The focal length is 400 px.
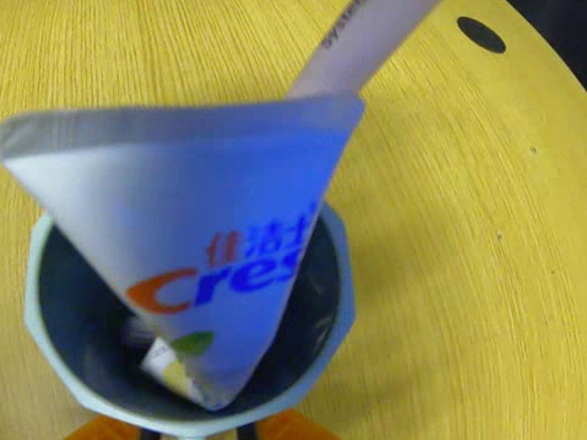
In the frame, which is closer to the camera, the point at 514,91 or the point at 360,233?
the point at 360,233

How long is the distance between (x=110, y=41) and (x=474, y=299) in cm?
28.9

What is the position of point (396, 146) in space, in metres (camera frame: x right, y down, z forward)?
(0.063, -0.049, 0.228)

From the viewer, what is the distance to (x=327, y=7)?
27.4cm

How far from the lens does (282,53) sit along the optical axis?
24.1 centimetres

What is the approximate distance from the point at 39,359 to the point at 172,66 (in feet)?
0.67

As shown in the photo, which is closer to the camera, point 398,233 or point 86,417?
point 86,417

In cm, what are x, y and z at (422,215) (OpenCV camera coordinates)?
(7.3, -0.3, 21.4)

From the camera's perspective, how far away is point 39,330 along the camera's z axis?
0.235ft

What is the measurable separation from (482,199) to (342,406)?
159mm

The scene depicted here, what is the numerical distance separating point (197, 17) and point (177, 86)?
0.08 m

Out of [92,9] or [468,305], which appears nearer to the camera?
[468,305]

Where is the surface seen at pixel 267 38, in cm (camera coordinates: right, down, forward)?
(-1.1, -14.1, 24.4)

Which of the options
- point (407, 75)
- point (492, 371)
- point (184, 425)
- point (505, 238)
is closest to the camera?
point (184, 425)

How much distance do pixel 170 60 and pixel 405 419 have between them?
0.27 metres

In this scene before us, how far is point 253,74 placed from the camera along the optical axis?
228 mm

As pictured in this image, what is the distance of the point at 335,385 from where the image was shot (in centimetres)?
17.0

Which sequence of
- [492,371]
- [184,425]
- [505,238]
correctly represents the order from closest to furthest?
[184,425]
[492,371]
[505,238]

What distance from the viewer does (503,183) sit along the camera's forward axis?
0.24 metres

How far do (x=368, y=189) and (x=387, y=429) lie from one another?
0.465 feet

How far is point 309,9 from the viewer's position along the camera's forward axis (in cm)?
26.8

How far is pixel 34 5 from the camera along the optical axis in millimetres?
220

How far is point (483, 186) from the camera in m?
0.23
